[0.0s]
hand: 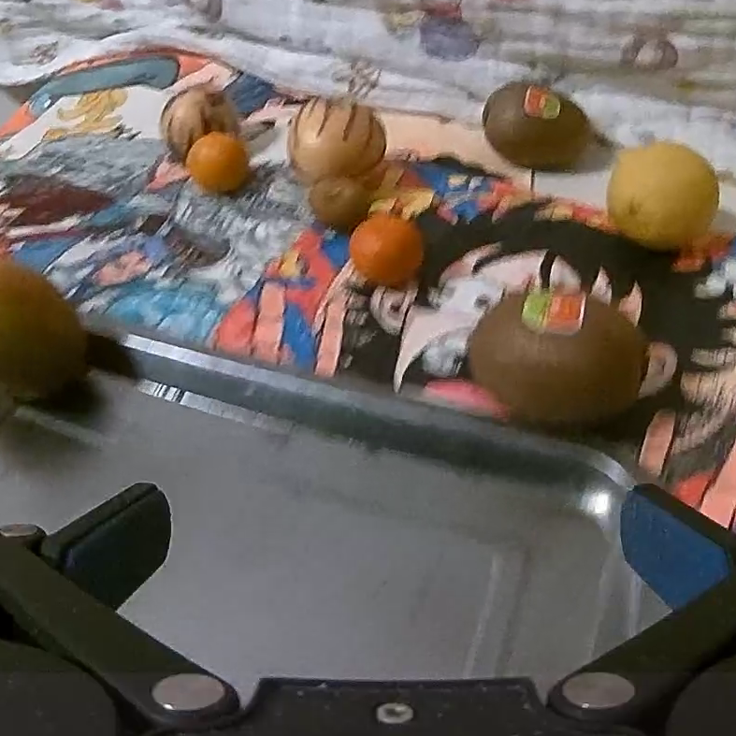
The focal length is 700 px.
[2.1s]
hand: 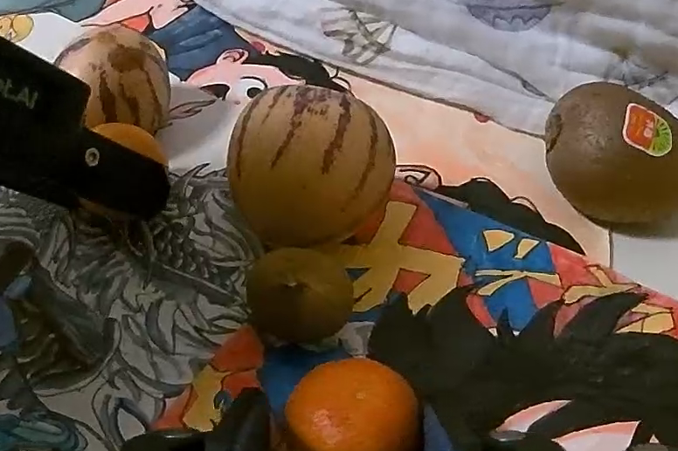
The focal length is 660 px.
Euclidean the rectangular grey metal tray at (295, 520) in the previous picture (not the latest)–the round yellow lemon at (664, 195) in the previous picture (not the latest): 225 mm
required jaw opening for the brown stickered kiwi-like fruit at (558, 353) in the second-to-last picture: 64 mm
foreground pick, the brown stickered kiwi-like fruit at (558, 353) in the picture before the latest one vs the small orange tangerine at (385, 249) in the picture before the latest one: the brown stickered kiwi-like fruit
